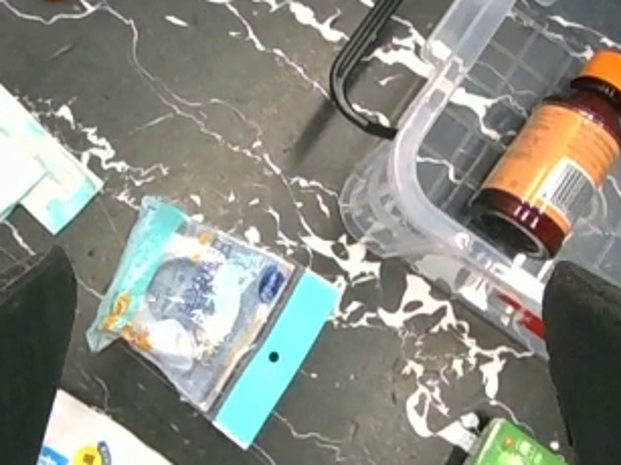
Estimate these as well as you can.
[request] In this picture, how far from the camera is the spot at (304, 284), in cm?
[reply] It's about 35.1 cm away.
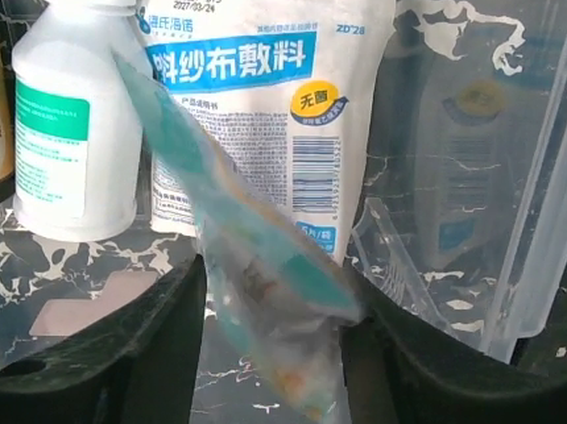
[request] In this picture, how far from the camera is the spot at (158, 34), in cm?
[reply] It's about 16.6 cm away.
